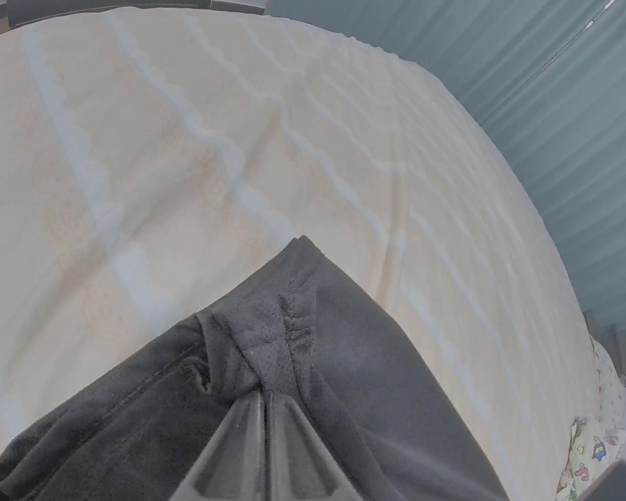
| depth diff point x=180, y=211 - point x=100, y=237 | 2.8 cm |
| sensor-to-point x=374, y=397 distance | 11.1 cm |
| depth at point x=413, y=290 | 19.1 cm |
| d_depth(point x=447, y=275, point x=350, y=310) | 10.8 cm |
